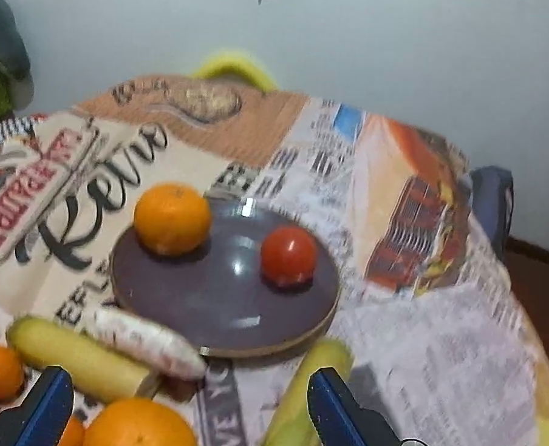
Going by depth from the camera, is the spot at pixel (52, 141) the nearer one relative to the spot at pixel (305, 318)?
No
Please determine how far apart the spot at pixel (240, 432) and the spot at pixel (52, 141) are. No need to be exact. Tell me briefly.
Straight line: 45 centimetres.
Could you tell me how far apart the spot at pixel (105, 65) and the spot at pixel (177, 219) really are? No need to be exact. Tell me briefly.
Best guess: 133 centimetres.
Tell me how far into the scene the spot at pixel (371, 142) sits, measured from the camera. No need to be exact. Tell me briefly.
Looks like 57 centimetres.
